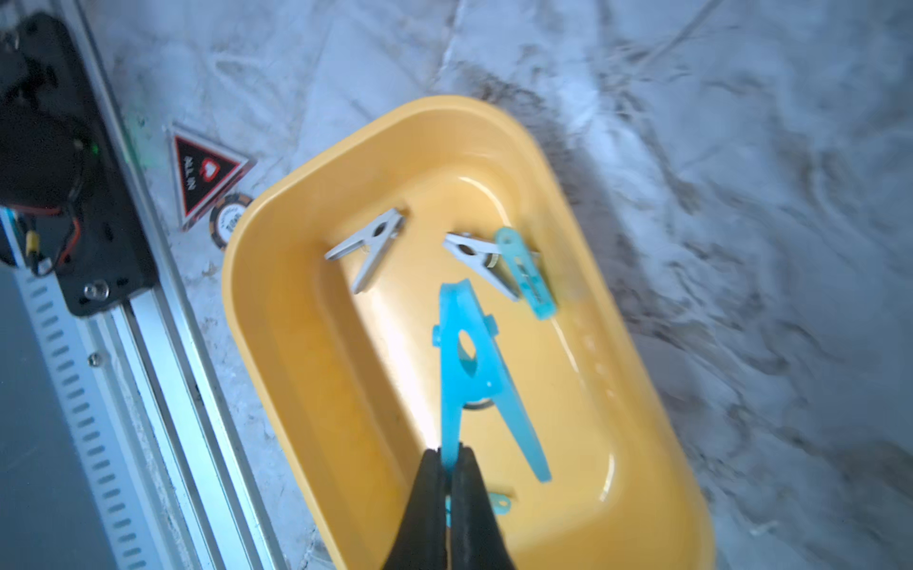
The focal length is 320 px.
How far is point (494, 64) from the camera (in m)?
0.20
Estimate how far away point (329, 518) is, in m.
0.16
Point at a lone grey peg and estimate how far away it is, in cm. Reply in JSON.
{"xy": [371, 247], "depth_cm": 19.9}
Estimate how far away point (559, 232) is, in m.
0.14
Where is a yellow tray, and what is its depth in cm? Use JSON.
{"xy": [277, 315], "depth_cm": 18.2}
